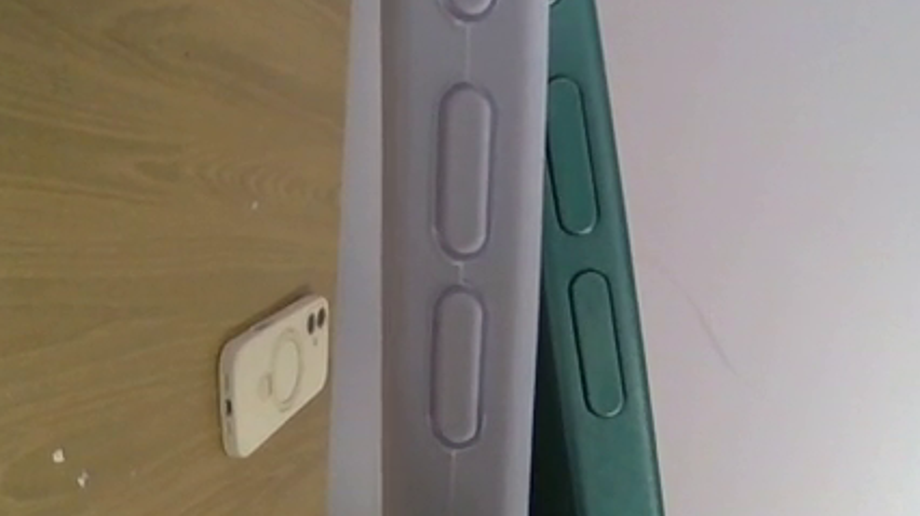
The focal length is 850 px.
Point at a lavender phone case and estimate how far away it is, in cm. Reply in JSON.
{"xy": [463, 249], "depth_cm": 6.0}
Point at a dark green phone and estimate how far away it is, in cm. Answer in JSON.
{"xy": [592, 359], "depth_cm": 7.5}
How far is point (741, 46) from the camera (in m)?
0.669
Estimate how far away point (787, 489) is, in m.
0.698
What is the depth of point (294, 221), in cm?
60.8
